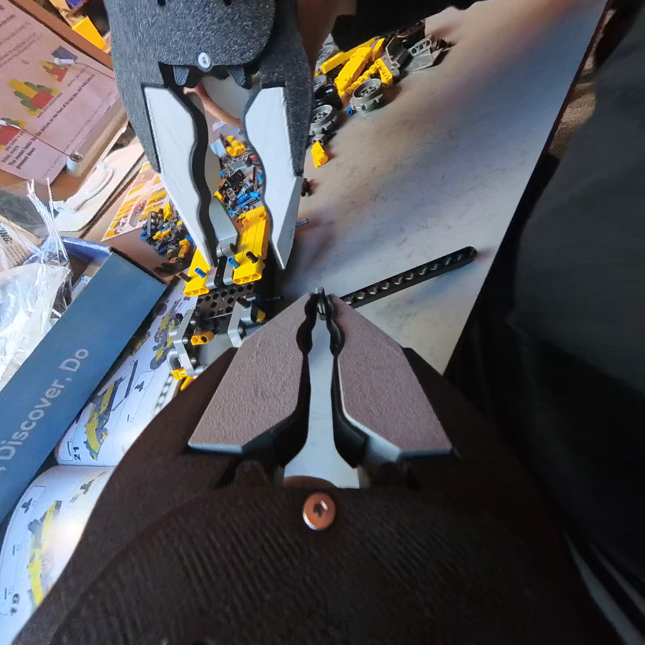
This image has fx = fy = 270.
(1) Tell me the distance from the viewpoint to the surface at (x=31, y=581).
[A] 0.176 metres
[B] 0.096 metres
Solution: A
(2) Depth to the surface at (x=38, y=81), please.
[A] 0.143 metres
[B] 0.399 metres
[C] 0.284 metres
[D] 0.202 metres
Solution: B
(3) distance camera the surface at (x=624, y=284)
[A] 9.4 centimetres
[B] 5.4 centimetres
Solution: A
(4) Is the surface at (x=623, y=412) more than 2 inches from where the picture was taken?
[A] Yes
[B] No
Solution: A
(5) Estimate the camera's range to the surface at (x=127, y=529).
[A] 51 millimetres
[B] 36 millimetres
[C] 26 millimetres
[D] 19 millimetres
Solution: A
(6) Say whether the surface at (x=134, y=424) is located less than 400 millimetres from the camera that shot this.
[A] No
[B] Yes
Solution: B
